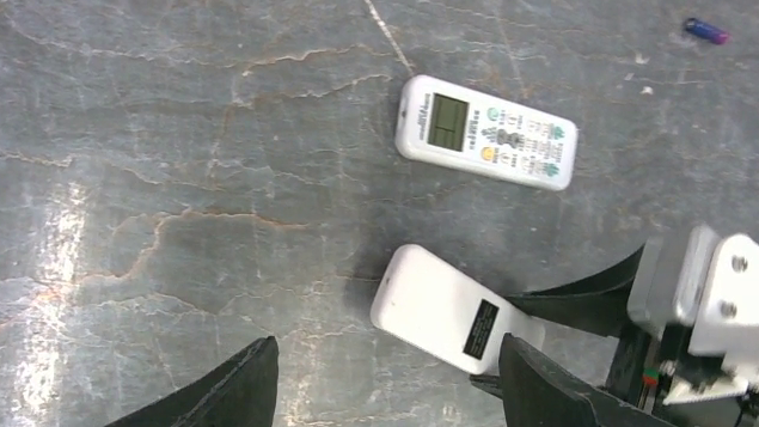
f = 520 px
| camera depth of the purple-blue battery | 416mm |
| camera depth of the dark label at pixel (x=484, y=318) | 333mm |
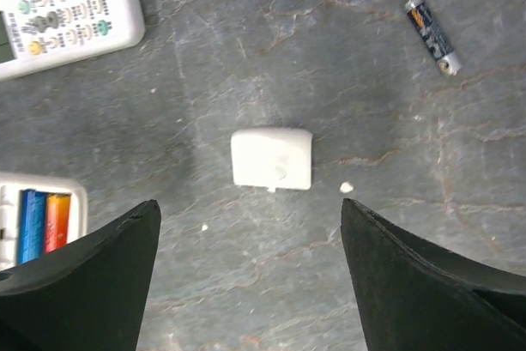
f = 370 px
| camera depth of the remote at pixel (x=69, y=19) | 221mm |
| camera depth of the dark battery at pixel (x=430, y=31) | 181mm |
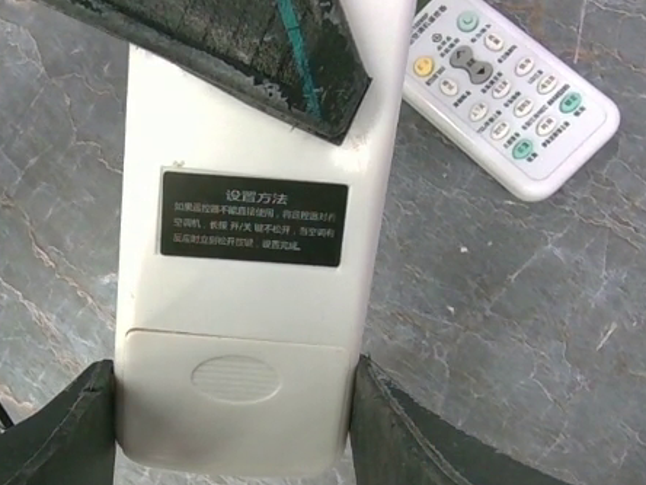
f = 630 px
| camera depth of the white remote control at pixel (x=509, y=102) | 250mm |
